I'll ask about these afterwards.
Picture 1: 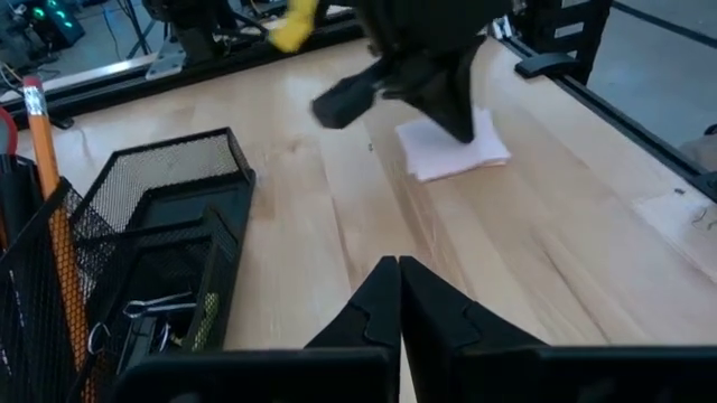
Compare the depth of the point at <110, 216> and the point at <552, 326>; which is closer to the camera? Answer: The point at <552, 326>.
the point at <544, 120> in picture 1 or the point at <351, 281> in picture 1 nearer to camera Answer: The point at <351, 281> in picture 1.
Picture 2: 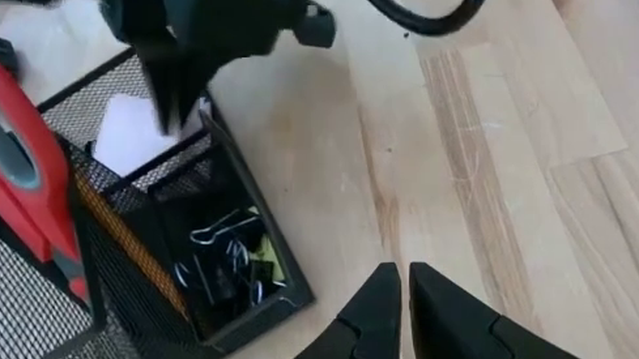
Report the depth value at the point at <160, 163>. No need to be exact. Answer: Approx. 0.30 m.
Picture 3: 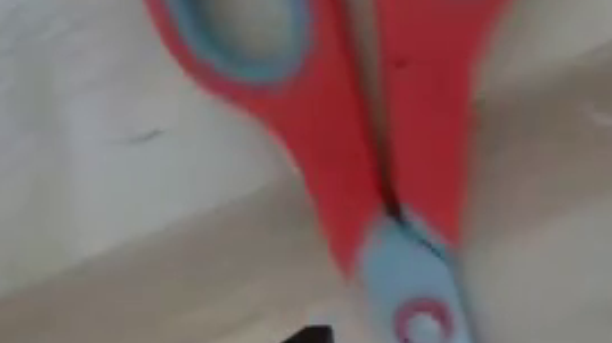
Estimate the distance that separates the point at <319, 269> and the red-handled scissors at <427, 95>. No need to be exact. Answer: Approx. 0.04 m.
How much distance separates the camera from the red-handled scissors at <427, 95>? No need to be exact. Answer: Approx. 0.12 m.
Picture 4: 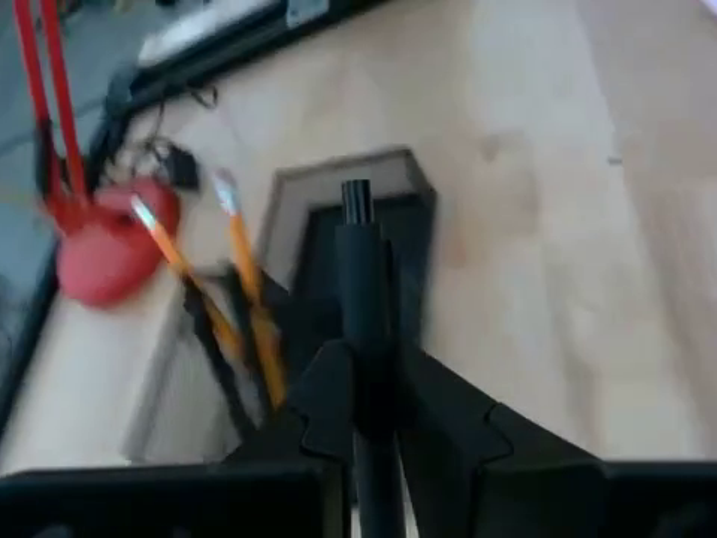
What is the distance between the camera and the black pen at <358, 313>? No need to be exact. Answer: Approx. 0.10 m.
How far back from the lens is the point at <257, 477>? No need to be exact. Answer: Approx. 0.03 m.
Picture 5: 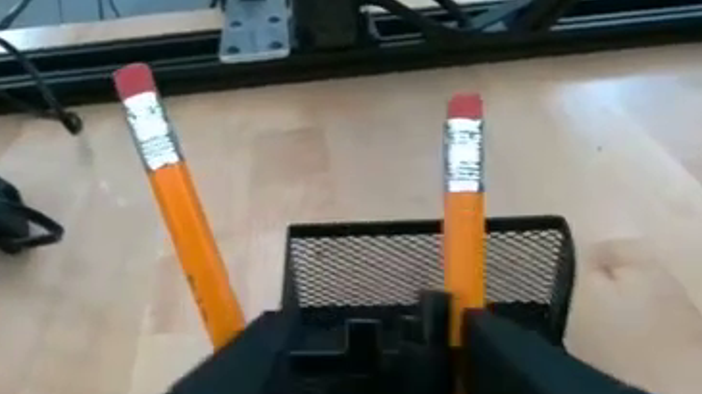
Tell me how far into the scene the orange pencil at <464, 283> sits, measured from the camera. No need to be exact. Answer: Approx. 0.11 m.
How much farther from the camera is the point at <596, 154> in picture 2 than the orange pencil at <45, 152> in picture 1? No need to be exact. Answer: 0.03 m.
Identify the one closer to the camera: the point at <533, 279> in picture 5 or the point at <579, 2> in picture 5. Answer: The point at <533, 279> in picture 5.
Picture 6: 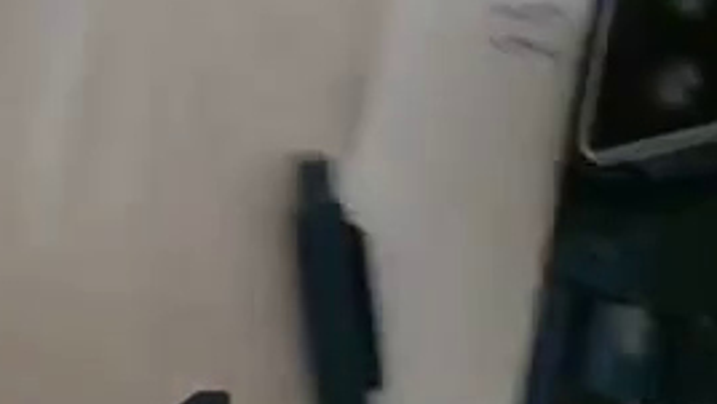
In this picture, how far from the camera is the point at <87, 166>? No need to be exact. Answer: Approx. 0.14 m.
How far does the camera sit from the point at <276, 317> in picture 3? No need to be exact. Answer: Approx. 0.14 m.
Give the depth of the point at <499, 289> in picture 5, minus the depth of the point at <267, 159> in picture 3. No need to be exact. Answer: 0.12 m.
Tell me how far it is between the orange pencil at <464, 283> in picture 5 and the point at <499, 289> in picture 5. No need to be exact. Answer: Approx. 0.14 m.
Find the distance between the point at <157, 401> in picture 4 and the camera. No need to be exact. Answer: Approx. 0.37 m.
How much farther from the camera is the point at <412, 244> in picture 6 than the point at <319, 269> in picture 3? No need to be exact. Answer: 0.02 m.
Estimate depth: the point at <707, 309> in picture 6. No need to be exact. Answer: Approx. 0.14 m.
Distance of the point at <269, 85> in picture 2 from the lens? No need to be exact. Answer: Approx. 0.32 m.
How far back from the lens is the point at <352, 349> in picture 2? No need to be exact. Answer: Approx. 0.06 m.
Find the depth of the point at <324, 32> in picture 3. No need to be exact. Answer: Approx. 0.12 m.
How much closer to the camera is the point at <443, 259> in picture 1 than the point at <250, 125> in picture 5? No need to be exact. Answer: 0.18 m.
